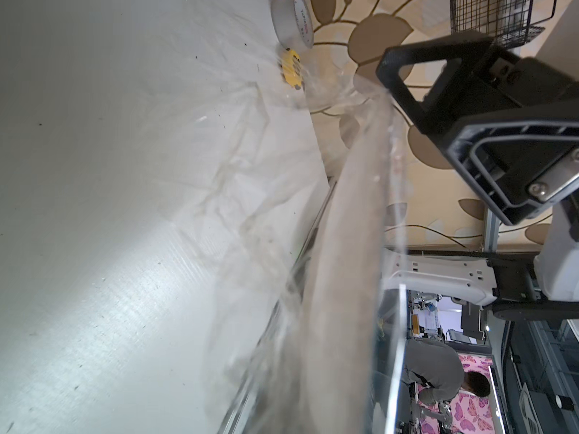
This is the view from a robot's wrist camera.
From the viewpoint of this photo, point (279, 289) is 42.2cm away.
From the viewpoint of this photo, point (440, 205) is 64.8cm away.
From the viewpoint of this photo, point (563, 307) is 30.6cm away.
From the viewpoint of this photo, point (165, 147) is 25.7cm away.
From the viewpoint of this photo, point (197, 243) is 28.3cm away.
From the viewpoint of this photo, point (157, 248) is 24.4cm away.
